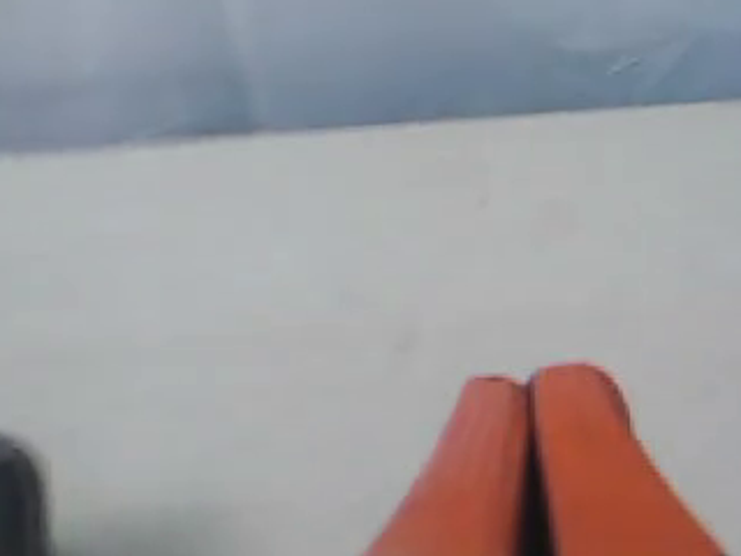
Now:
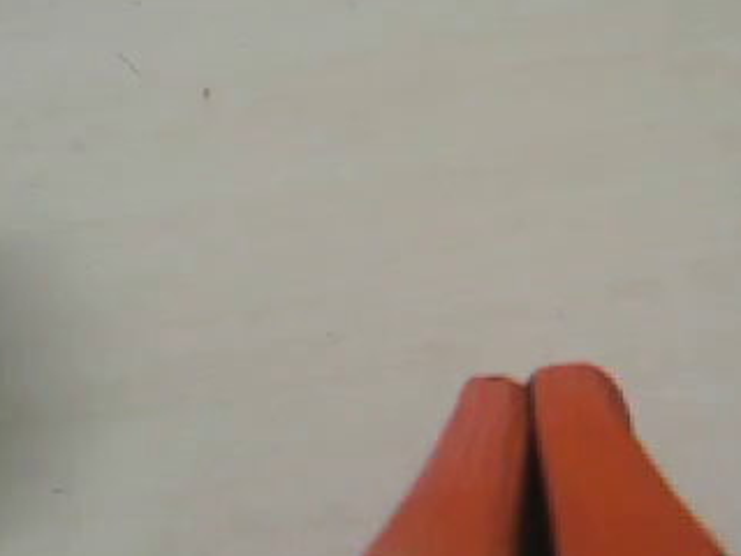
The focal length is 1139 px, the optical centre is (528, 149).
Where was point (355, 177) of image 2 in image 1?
hidden
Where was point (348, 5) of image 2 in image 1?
[542, 243]
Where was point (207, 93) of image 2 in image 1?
[409, 340]
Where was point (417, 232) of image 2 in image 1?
out of view
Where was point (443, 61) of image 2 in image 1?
[631, 337]
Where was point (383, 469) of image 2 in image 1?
out of view
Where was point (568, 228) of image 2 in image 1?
out of view
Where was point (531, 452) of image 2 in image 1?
on the gripper
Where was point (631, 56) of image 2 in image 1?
out of view
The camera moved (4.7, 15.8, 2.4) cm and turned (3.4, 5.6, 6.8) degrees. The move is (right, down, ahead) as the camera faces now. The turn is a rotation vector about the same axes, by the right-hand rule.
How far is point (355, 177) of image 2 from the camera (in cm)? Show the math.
Match in image 1: hidden, so can't triangulate
Depth: about 45.0 cm
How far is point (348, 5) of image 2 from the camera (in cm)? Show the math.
Match in image 1: (542, 243)
Lens distortion: small
With the camera's turn undone = (542, 243) rotated by (-3.4, -5.6, -6.8) degrees = (446, 316)
Shift in y = 316 - 5 = 311 px
Pixels from centre = 316 - 149 = 167 px
Depth = (focal length * move down - pixels from centre * move ahead) / shift = (1139 * 15.8 - 167 * 2.4) / 311 = (17996.2 - 400.8) / 311 = 17595.4 / 311 = 56.6 cm
